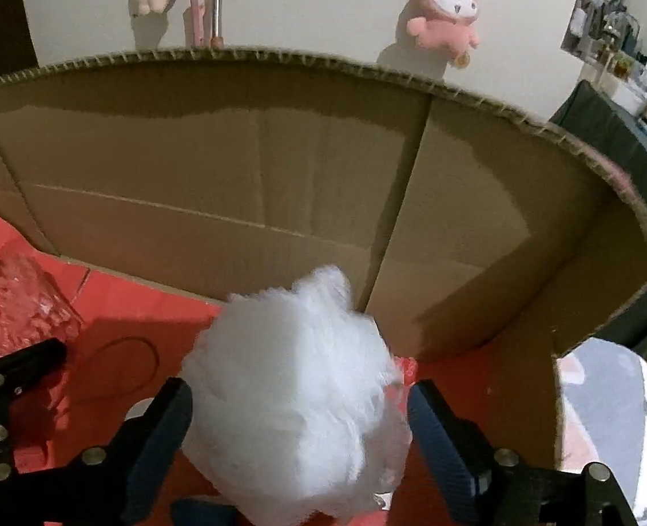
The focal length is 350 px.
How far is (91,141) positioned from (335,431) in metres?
0.145

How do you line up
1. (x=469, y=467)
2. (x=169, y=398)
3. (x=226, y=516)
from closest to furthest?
(x=469, y=467)
(x=169, y=398)
(x=226, y=516)

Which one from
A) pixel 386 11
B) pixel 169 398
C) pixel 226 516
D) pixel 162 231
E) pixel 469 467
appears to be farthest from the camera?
pixel 386 11

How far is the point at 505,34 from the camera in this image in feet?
2.266

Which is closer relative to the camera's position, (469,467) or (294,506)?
(469,467)

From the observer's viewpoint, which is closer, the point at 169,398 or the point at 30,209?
the point at 169,398

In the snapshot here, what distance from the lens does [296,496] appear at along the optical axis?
93 mm

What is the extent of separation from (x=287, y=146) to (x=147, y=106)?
0.170 ft

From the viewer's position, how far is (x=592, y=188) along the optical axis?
0.082 m

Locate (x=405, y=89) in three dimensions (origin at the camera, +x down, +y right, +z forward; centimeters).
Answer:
(-4.6, 2.2, 8.4)

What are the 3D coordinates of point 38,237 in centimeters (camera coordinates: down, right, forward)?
(-2.3, -19.7, 18.6)

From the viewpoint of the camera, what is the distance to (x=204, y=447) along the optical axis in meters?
0.106

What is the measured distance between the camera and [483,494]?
6.2cm

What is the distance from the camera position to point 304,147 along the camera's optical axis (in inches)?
4.15

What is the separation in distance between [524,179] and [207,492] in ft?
0.575

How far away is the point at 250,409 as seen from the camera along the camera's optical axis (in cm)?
10.3

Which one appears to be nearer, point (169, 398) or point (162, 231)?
point (169, 398)

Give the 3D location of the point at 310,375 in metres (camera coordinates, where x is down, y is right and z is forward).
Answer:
(0.035, -0.004, 0.107)

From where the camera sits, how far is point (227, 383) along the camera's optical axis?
109 millimetres

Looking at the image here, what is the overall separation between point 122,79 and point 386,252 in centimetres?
11.4

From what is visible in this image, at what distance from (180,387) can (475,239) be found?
108 mm

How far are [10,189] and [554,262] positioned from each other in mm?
285

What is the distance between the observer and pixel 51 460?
0.119m
